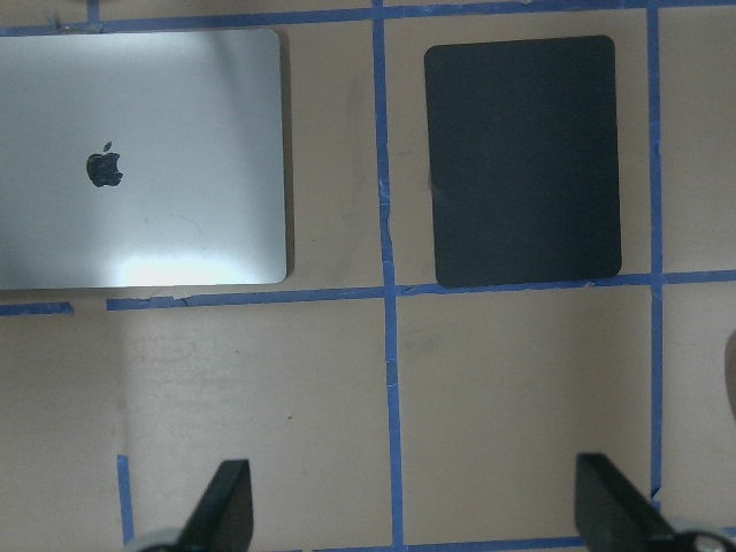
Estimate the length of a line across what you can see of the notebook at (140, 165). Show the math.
True size ≈ 21.4 cm
Edge pixels: (137, 33), (143, 285)
Size in pixels = √((143 − 137)² + (285 − 33)²) = 252 px
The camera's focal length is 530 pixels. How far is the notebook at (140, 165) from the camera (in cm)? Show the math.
Depth = focal length × true size / size in pixels = 530 × 21.4 / 252 = 45.0 cm
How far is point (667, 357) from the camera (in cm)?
48.0
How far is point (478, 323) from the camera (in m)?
0.47
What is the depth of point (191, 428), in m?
0.48
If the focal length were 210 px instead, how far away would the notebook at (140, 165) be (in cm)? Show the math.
Depth = focal length × true size / size in pixels = 210 × 21.4 / 252 = 17.8 cm
